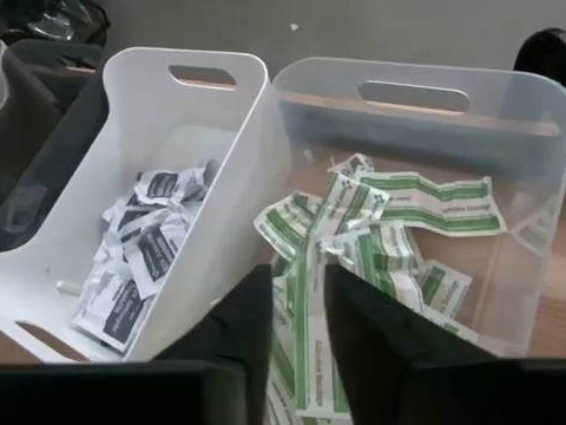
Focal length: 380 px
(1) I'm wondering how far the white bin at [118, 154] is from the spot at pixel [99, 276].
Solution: 9.7 centimetres
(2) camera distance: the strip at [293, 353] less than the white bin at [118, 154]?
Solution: Yes
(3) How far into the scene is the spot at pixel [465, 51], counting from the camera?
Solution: 129.3 centimetres
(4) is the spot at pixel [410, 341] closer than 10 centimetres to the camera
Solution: Yes
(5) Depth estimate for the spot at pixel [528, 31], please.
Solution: 125.6 centimetres
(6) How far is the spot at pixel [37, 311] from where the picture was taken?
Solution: 23.5 centimetres
